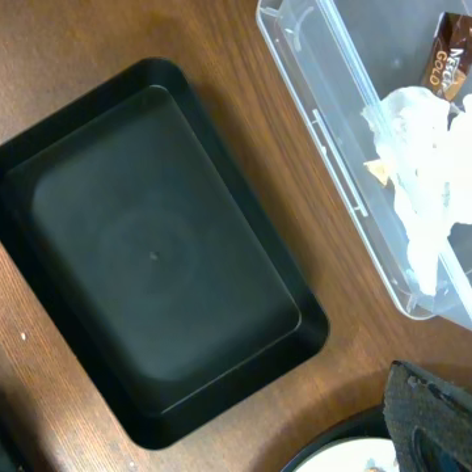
Do you agree or disagree: the gripper isn't to the right of the brown wrapper in the wrist camera image.

Agree.

Shifting the gripper to the camera's right: is that moving closer to the brown wrapper?

Yes.

